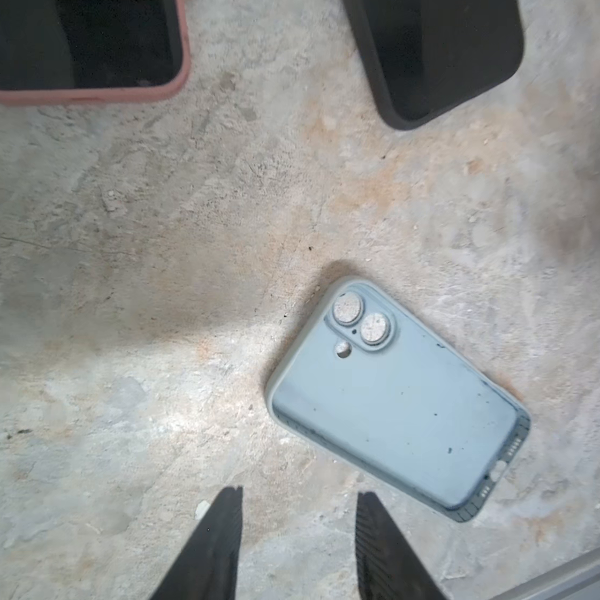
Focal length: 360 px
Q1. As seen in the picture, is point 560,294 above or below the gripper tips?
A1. above

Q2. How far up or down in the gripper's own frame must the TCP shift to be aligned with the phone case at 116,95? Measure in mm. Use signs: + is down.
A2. -91

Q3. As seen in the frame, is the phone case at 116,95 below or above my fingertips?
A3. above

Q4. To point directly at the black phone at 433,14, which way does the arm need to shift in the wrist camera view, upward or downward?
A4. up

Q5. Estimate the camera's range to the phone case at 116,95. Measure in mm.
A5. 124

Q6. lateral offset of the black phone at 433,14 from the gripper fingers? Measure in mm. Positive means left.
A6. -58

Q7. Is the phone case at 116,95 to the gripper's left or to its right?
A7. left

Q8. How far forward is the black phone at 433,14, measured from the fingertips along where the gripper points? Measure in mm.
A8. 120

